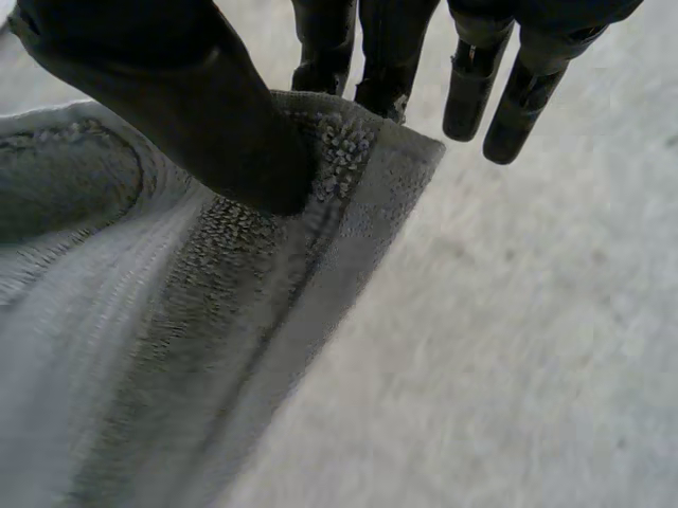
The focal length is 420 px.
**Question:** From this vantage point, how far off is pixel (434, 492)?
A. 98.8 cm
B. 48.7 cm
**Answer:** B

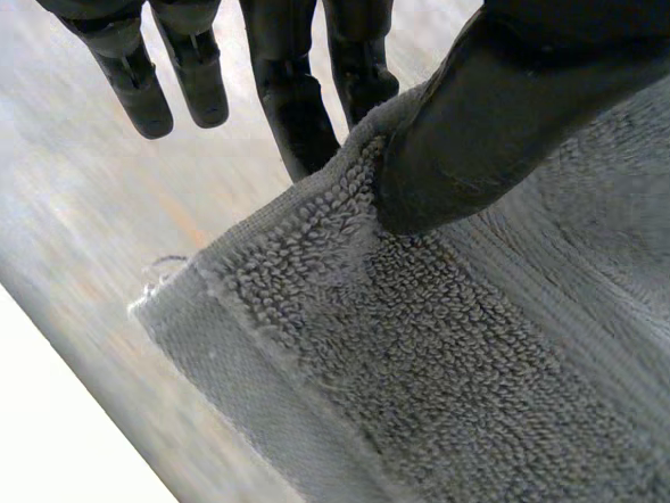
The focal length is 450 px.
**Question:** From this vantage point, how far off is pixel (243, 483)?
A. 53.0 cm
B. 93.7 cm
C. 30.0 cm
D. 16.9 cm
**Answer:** A

